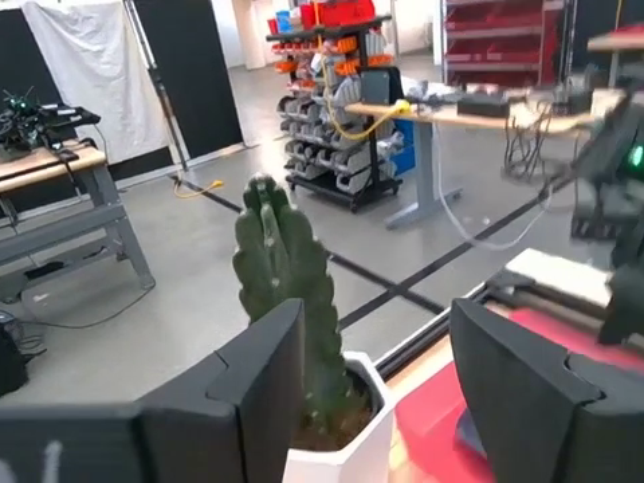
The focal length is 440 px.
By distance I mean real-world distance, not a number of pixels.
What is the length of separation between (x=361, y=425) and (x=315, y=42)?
3.004 m

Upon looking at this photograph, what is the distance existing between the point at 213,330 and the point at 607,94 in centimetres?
234.7

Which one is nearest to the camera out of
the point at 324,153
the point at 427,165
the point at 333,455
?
the point at 333,455

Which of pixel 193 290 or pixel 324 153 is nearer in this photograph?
pixel 193 290

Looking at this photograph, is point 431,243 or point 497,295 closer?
point 497,295

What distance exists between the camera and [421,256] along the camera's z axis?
263.0 centimetres

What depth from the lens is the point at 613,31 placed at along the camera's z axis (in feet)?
13.484

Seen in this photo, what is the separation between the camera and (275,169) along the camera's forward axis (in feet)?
14.860

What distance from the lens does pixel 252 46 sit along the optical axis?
5.303 metres

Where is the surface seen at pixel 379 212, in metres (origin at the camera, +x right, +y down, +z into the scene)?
(0.434, -0.218, 3.290)

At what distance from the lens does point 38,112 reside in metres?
2.720

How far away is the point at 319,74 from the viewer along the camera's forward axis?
2.997 meters

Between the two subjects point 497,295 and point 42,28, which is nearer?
point 497,295

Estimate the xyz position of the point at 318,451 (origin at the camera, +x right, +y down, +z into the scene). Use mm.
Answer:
(-3, 188, 387)

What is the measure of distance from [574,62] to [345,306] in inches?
153.10

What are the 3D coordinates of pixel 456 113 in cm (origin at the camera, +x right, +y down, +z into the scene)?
(71.4, -67.8, 227.1)

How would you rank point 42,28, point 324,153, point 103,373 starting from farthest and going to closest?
point 42,28, point 324,153, point 103,373

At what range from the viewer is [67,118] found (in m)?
2.784

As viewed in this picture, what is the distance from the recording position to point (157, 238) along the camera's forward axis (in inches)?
136.17

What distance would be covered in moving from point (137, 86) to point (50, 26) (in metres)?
0.854

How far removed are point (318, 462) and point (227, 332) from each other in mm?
1967

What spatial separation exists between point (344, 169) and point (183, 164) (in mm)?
2458

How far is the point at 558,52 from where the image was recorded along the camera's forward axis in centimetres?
441.1
